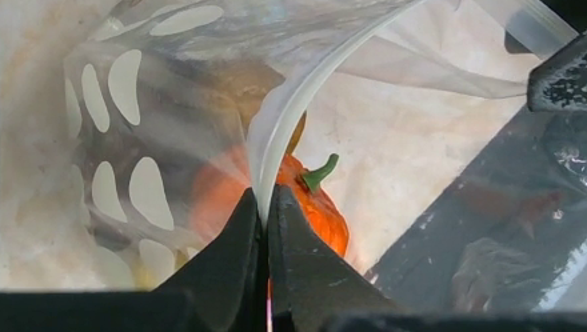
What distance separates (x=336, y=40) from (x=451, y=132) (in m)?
0.316

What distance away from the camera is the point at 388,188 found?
42.5cm

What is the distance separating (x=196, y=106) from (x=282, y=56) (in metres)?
0.038

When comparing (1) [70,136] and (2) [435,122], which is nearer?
(1) [70,136]

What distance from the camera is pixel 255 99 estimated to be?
0.154 meters

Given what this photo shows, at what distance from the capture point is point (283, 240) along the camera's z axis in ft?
0.347

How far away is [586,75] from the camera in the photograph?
0.525 ft

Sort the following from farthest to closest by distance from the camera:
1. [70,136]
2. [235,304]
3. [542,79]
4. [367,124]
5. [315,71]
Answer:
[367,124] → [70,136] → [542,79] → [315,71] → [235,304]

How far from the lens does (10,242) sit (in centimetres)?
32.2

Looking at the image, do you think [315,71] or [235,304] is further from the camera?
[315,71]

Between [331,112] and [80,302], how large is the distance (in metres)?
0.380

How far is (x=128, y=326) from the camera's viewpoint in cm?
3.4

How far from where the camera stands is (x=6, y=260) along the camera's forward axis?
0.321 metres

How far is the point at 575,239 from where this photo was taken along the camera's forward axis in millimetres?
199

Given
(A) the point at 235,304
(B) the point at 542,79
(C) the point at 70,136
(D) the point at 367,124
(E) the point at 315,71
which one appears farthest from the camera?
(D) the point at 367,124

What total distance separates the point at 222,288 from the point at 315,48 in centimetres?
8.7

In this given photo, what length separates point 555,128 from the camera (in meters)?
0.197

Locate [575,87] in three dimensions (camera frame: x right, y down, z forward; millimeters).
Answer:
(79, -22, 163)

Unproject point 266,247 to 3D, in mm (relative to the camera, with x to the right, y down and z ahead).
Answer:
(-5, 15, 112)

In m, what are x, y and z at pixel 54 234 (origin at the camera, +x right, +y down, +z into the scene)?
(-0.139, 0.039, 0.332)

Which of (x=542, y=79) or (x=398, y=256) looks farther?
(x=398, y=256)

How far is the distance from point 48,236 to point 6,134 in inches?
2.53

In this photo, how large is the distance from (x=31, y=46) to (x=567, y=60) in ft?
0.954
